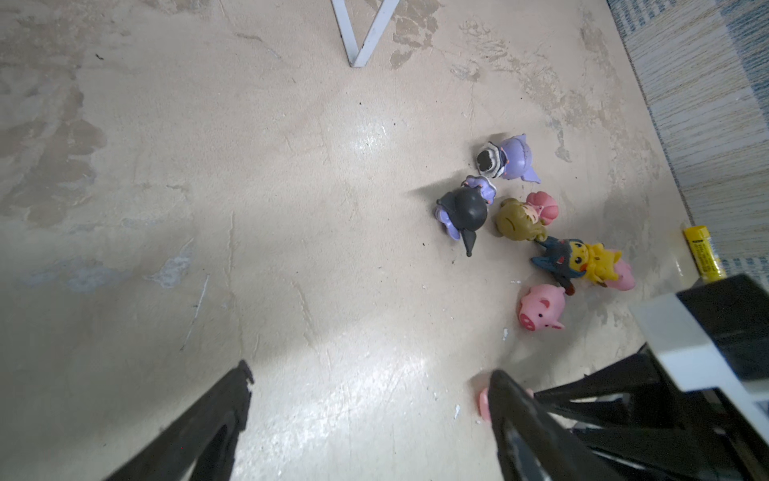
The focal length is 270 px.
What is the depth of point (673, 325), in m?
0.126
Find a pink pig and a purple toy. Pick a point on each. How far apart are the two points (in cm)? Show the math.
Pink pig: at (543, 304), depth ~ 24.5 cm
Purple toy: at (503, 161), depth ~ 25.6 cm
Offset in the image plane ~ 12.9 cm
Depth offset = 25.6 - 24.5 = 1.1 cm
Straight-line distance = sqrt(offset in the image plane**2 + depth offset**2) = sqrt(12.9**2 + 1.1**2) = 12.9 cm
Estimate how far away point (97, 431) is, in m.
0.132
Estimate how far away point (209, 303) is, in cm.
16.0
